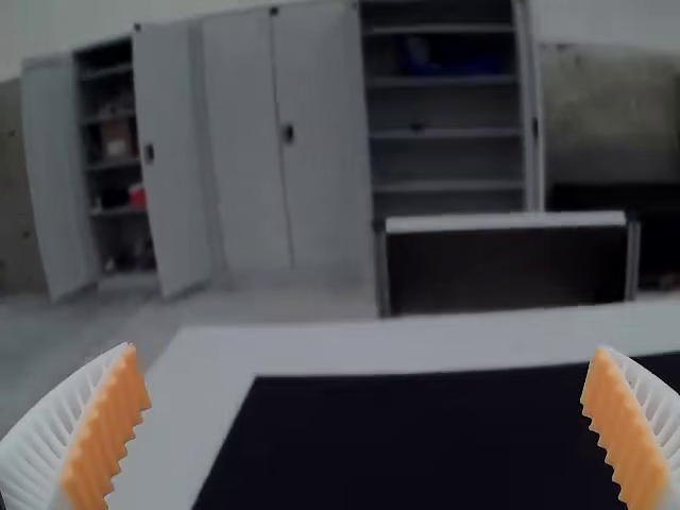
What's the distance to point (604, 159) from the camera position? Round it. It's about 146 in away.
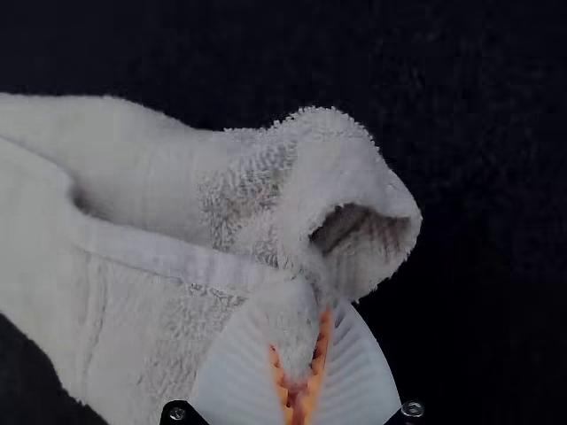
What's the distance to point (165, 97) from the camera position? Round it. It's about 7 in away.
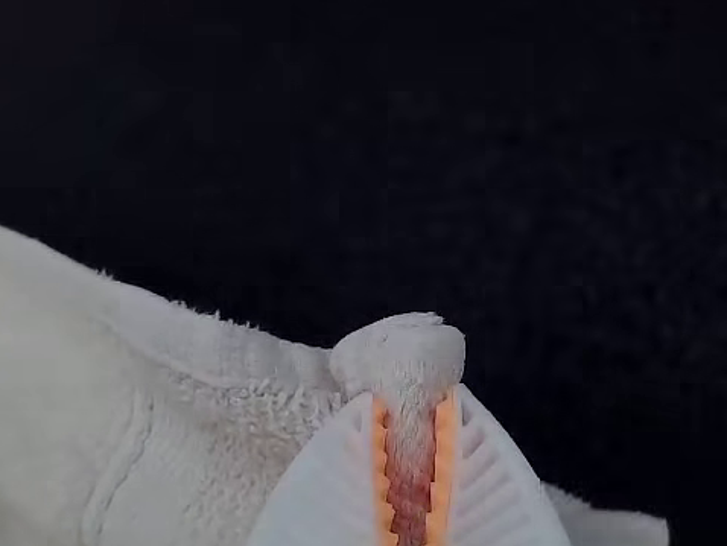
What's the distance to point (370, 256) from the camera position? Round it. It's about 9 in away.
